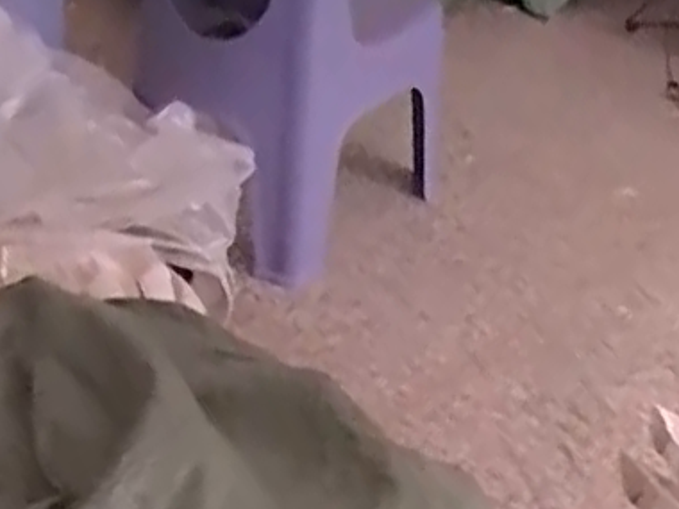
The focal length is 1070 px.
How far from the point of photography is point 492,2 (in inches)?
82.44

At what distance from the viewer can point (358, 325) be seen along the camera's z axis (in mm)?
1370

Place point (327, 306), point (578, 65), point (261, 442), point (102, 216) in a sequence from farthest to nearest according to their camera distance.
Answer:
point (578, 65) → point (327, 306) → point (102, 216) → point (261, 442)

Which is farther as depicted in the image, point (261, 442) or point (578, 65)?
point (578, 65)

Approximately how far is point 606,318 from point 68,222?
0.704m

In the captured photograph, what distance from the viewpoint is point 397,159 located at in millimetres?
1570

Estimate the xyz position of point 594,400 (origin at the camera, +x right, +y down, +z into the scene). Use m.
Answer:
(0.302, 0.174, 1.282)

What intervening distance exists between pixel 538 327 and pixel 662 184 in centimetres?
56.1

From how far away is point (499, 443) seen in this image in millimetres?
1247

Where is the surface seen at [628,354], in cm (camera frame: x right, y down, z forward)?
(36.2, 12.5, 135.5)

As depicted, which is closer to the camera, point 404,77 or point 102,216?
point 102,216

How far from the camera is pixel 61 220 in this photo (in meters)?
1.241

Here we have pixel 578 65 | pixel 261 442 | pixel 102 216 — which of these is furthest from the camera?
pixel 578 65

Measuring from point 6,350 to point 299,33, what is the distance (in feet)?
1.855

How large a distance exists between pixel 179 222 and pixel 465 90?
78.6 centimetres

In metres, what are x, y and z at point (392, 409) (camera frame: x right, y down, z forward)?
(0.062, 0.184, 1.278)

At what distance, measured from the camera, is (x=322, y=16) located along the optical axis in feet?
4.323

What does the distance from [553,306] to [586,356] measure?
112mm

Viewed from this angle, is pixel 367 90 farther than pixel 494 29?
No

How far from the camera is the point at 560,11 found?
7.013 feet

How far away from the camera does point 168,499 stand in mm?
741

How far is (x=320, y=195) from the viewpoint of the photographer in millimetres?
1445

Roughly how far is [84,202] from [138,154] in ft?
0.276
